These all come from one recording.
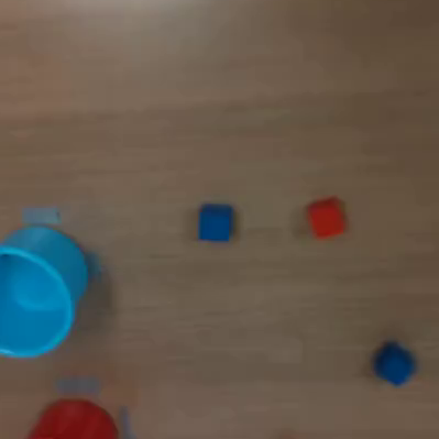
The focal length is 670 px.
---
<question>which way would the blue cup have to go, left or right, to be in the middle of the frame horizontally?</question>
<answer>right</answer>
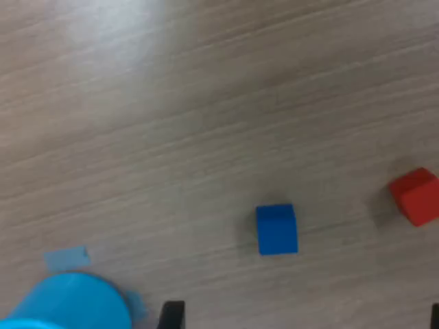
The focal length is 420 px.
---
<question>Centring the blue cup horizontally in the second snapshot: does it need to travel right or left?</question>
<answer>right</answer>
